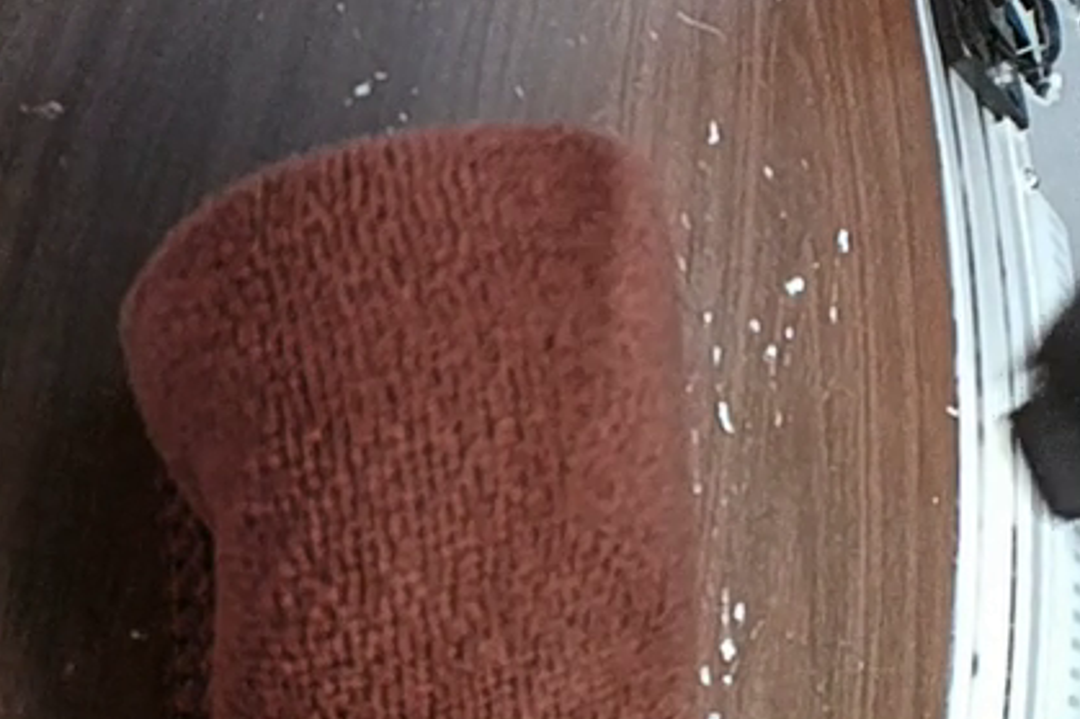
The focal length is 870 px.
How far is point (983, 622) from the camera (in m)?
0.234
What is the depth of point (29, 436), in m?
0.100
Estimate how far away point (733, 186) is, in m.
0.188
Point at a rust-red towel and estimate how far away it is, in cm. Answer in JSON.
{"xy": [408, 369], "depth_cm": 6.5}
